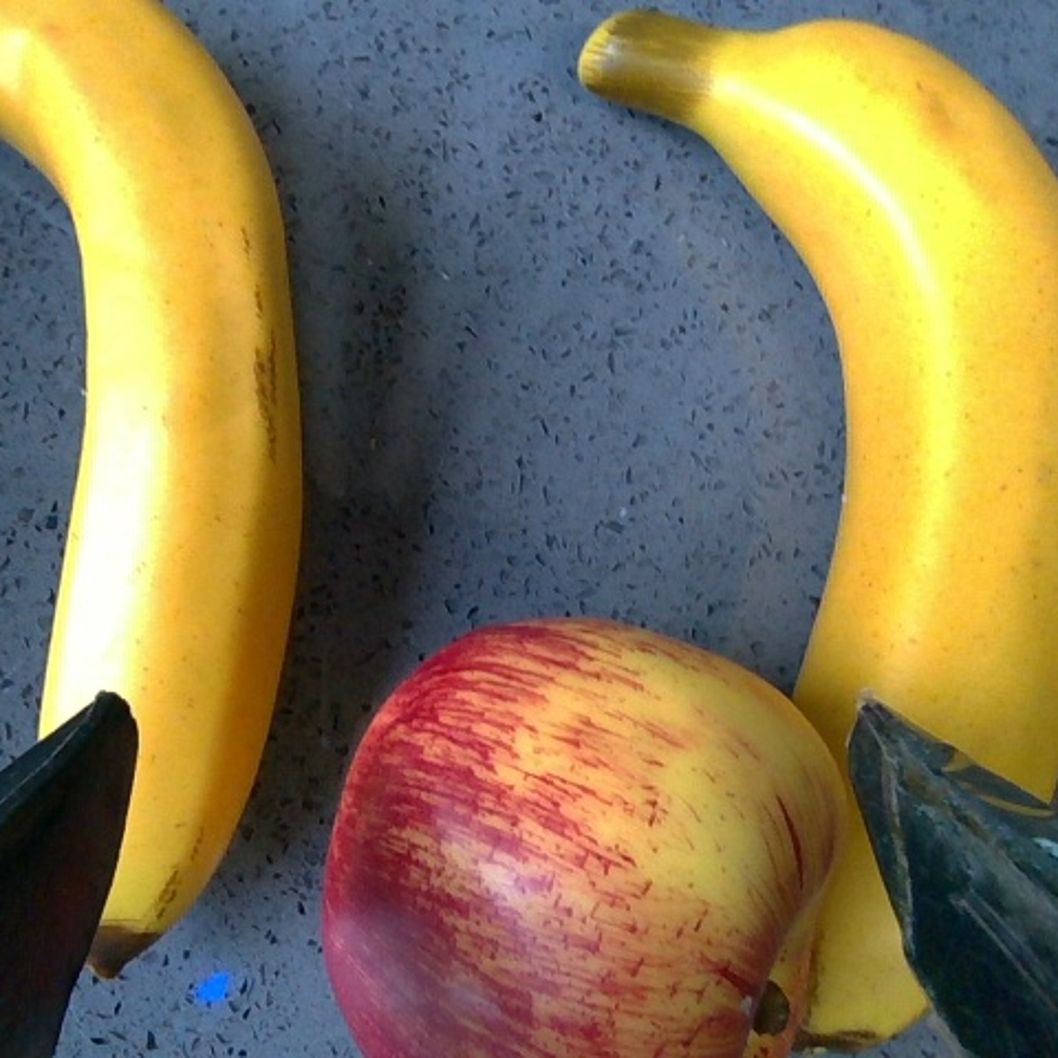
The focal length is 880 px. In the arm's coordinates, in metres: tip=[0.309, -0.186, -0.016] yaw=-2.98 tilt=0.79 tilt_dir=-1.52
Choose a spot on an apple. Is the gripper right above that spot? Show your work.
Apple: at (589, 821)
Spot straight below the gripper: (477, 726)
Error right in the picture ≈ 0.011 m
Error up in the picture ≈ -0.010 m
Picture right, in the arm's axes = (cos(yaw), sin(yaw)) = (cos(-2.98), sin(-2.98)) = (-0.987, -0.161)
Picture up, in the arm's axes = (-sin(yaw), cos(yaw)) = (0.161, -0.987)
Move = error right × picture right + error up × picture up = 0.011 × (-0.987, -0.161) + (-0.010) × (0.161, -0.987) = (-0.012, 0.008) m
Goal = tip + move = (0.309, -0.186) + (-0.012, 0.008) = (0.297, -0.178) m
Length of the move = √((-0.012)² + 0.008²) = 0.014 m
Lined up (within 0.02 m)? 0.014 < 0.02, so yes
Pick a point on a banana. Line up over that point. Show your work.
Banana: at (177, 585)
Spot straight below the gripper: (477, 726)
Error right in the picture ≈ -0.039 m
Error up in the picture ≈ 0.021 m
Picture right, in the arm's axes = (cos(yaw), sin(yaw)) = (cos(-2.98), sin(-2.98)) = (-0.987, -0.161)
Picture up, in the arm's axes = (-sin(yaw), cos(yaw)) = (0.161, -0.987)
Move = error right × picture right + error up × picture up = -0.039 × (-0.987, -0.161) + 0.021 × (0.161, -0.987) = (0.042, -0.014) m
Goal = tip + move = (0.309, -0.186) + (0.042, -0.014) = (0.351, -0.200) m
Length of the move = √(0.042² + (-0.014)²) = 0.044 m
Lined up to begin with (within 0.02 m)? 0.044 ≥ 0.02, so no
